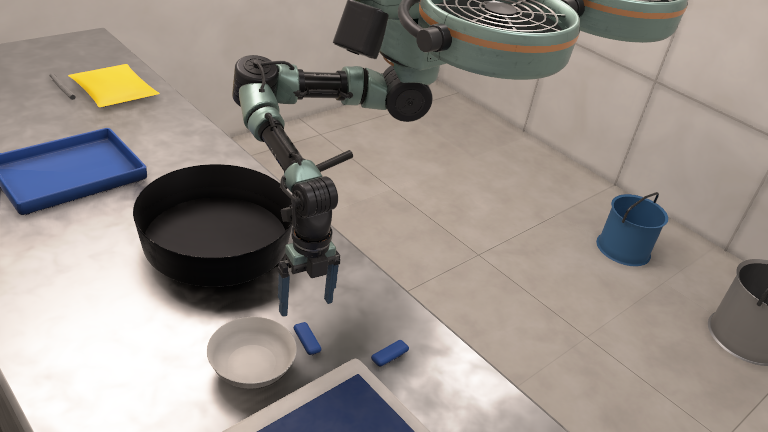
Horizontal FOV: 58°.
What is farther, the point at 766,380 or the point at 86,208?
the point at 766,380

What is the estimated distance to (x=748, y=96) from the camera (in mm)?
3101

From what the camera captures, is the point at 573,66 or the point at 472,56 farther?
the point at 573,66

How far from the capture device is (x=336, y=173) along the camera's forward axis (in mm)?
3521

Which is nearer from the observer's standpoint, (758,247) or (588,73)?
(758,247)

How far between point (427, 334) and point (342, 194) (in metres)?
2.024

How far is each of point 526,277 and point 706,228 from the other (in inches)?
42.23

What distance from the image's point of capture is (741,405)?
2.612 m

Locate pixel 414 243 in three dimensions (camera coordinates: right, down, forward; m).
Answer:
(0.138, 0.124, 3.145)

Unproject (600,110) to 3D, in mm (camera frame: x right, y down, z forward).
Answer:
(1150, -560, 3699)

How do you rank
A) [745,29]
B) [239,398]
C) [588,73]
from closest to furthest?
[239,398], [745,29], [588,73]

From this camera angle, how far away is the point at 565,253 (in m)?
3.229

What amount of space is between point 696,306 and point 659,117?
0.976 meters

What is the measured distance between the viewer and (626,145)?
3.646 meters

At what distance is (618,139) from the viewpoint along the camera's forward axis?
12.045ft

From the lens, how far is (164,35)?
3.105m

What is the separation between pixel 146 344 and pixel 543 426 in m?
0.745

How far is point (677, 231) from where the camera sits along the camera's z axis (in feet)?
11.459

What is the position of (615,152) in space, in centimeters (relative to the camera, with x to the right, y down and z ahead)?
(123.3, -33.8, 371.0)

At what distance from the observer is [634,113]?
3.553 m

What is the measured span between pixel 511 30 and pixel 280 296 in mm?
603

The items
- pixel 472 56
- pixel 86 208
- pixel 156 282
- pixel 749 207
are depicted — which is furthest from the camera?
pixel 749 207

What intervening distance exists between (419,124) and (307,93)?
9.058 feet
